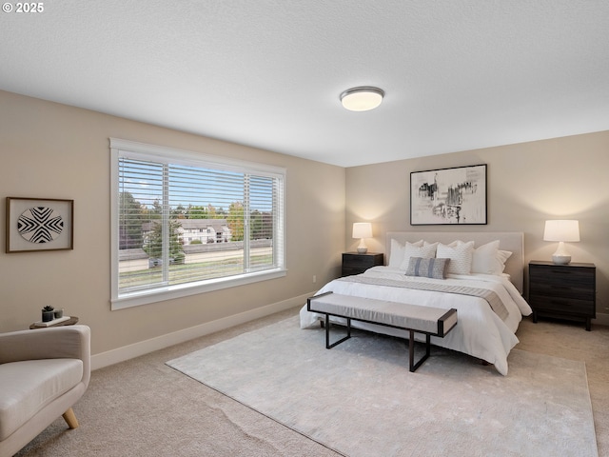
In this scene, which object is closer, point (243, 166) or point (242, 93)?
point (242, 93)

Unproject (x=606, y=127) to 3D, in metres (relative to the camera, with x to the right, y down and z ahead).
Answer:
(3.58, -1.20, 3.81)

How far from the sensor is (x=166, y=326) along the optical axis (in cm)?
356

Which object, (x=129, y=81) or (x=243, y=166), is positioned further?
(x=243, y=166)

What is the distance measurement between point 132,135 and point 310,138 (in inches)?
80.5

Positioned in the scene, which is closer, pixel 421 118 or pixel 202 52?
pixel 202 52

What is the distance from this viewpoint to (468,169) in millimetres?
4895

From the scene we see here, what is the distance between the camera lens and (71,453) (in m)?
1.88

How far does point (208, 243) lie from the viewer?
13.4 ft

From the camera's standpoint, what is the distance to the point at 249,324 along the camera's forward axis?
4262 millimetres

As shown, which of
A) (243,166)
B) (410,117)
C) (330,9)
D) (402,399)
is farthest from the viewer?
(243,166)

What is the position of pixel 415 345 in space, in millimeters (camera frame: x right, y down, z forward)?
(1179, 1240, 3422)

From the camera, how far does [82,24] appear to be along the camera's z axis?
1.77m

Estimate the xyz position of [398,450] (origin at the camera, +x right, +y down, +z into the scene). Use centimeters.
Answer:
(54, 128, 185)

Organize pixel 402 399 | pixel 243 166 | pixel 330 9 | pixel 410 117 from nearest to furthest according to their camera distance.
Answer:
pixel 330 9 < pixel 402 399 < pixel 410 117 < pixel 243 166

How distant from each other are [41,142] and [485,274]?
4951 mm

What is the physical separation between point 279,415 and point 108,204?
8.14 feet

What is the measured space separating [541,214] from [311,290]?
3567 mm

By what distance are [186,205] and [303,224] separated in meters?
2.05

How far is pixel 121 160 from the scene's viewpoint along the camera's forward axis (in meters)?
3.27

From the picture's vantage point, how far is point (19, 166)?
103 inches

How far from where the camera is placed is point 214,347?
347cm

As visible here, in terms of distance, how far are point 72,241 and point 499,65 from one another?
3.73 meters
